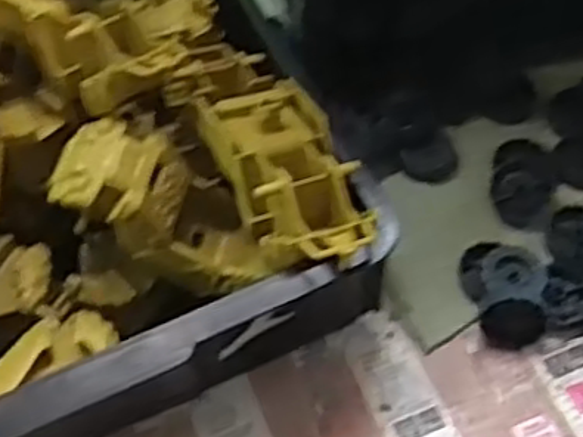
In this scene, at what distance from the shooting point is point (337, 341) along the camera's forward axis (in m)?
0.534

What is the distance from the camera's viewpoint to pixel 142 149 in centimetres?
47.0

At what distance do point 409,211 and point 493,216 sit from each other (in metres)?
0.052

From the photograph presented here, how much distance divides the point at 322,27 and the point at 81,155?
0.184 metres

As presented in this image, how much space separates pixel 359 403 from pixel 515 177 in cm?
17.6

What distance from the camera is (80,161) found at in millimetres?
466

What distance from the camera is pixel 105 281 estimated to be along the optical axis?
1.649 ft

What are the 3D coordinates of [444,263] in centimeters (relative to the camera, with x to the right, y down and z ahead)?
(9.3, 2.7, 55.4)

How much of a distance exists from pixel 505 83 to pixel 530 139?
5.2cm

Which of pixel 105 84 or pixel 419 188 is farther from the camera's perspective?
pixel 419 188

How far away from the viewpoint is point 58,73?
48.0cm

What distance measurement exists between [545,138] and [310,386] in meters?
0.226

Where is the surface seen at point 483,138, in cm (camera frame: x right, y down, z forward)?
(12.6, -5.3, 59.4)

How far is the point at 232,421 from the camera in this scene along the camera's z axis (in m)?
0.517

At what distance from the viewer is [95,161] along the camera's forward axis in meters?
0.463

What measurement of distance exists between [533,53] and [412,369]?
240 mm

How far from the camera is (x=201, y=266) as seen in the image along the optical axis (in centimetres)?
49.5

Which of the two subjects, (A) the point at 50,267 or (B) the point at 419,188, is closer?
(A) the point at 50,267

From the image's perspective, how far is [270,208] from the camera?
463 mm

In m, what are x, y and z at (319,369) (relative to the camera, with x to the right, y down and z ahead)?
(0.016, 0.086, 0.526)
